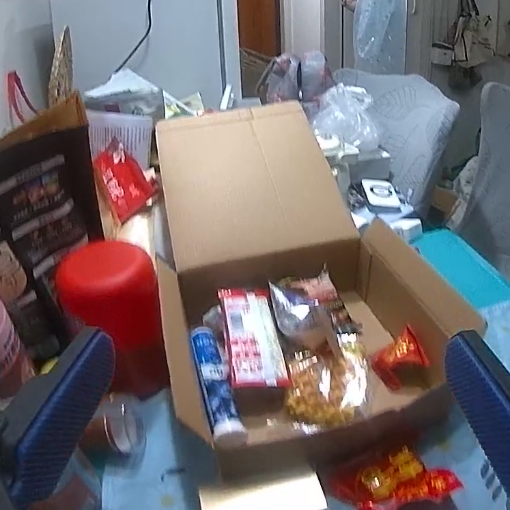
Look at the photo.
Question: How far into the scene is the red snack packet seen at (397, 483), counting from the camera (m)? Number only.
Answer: 0.289

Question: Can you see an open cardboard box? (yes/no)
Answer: yes

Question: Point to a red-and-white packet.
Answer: (252, 347)

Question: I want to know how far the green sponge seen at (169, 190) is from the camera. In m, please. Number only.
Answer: no green sponge in this image

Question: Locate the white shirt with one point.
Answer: not found

